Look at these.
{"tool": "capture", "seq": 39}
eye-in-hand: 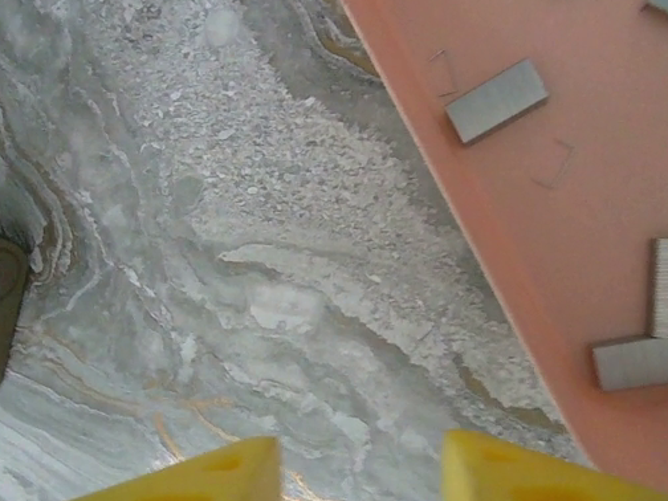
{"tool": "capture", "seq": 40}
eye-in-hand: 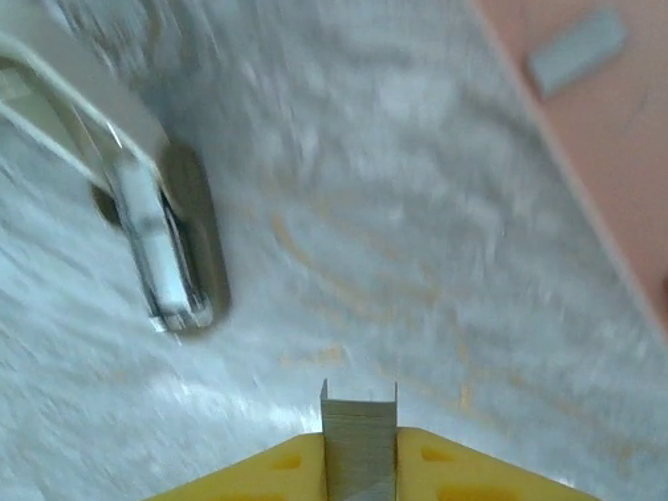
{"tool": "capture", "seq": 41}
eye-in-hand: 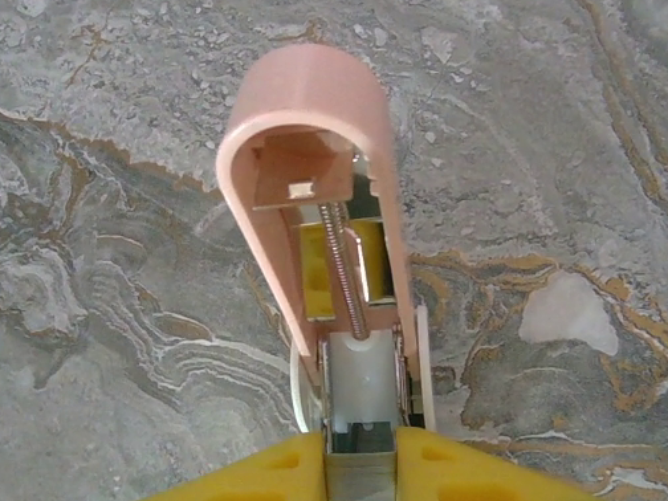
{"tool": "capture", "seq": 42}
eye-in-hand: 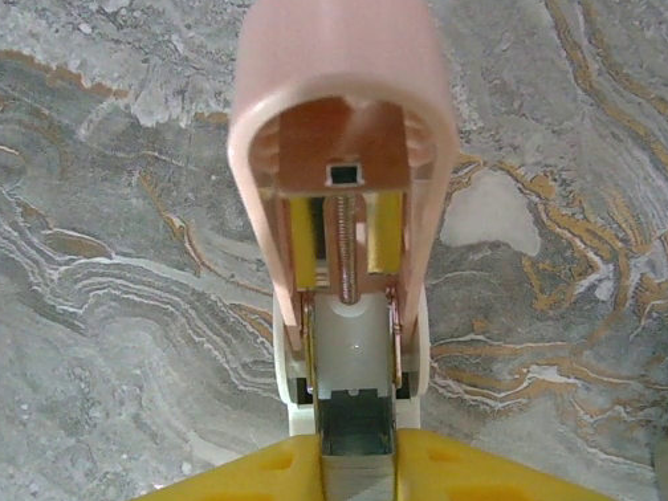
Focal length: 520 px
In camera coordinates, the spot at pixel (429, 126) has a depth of 2.2 inches.
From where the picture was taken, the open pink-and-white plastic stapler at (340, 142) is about 2.6 inches away.
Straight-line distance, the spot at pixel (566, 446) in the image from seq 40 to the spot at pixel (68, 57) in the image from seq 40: 7.0 inches.
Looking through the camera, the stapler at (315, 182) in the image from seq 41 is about 2.6 inches away.
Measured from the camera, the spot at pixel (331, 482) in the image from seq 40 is 3.6 inches away.
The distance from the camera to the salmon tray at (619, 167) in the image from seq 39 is 5.3 inches.
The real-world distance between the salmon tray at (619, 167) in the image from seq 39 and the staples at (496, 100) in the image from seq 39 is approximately 1.5 inches.
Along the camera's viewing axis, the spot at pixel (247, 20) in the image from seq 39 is 6.6 inches out.
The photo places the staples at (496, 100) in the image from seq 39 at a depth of 5.5 inches.
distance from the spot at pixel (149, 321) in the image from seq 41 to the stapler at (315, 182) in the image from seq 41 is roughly 3.4 inches
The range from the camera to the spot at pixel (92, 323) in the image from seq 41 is 5.5 inches.
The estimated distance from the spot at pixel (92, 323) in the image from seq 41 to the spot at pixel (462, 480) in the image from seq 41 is 4.2 inches.
